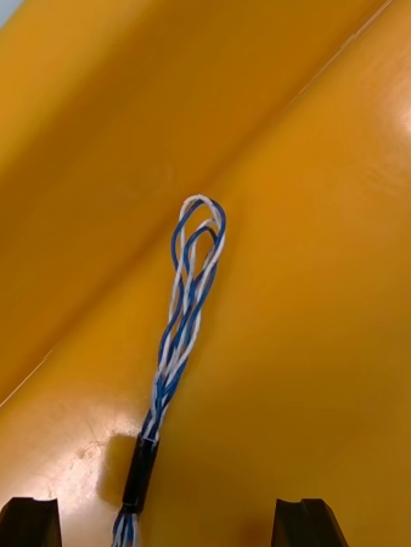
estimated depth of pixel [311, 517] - 3.8 inches
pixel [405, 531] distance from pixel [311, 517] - 1.2 inches
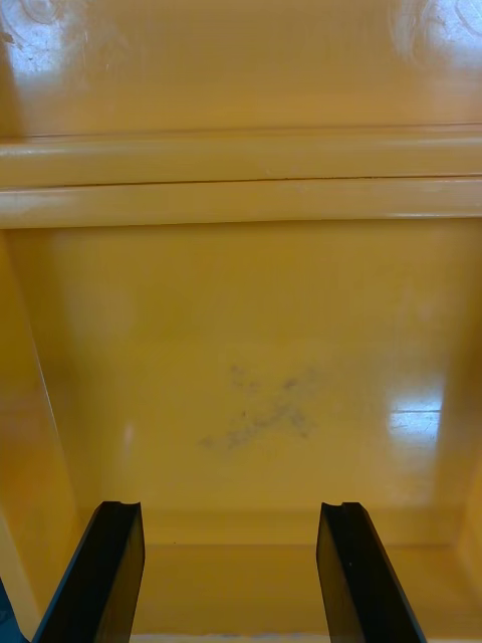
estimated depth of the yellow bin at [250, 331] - 9.5 inches
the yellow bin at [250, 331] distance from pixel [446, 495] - 8.0 inches
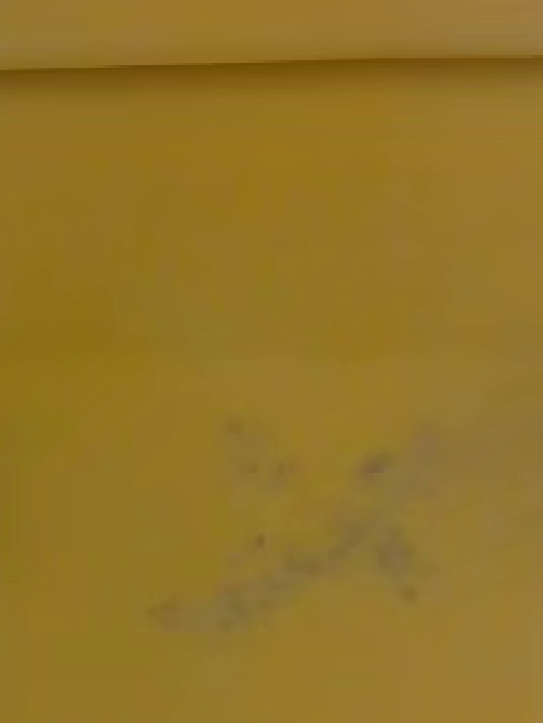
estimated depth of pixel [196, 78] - 8.4 inches
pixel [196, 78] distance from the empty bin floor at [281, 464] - 4.0 inches
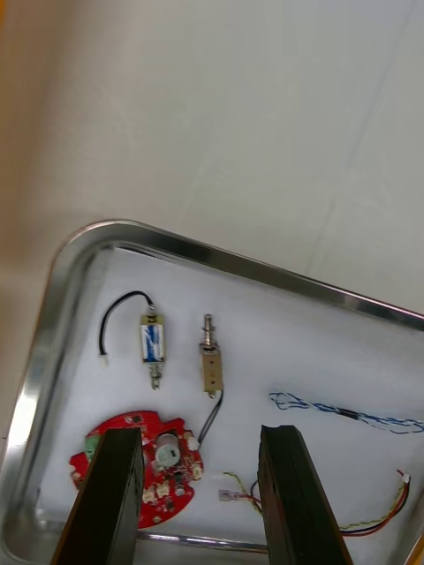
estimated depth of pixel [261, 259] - 9.5 inches
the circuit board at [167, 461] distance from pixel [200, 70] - 10.0 inches
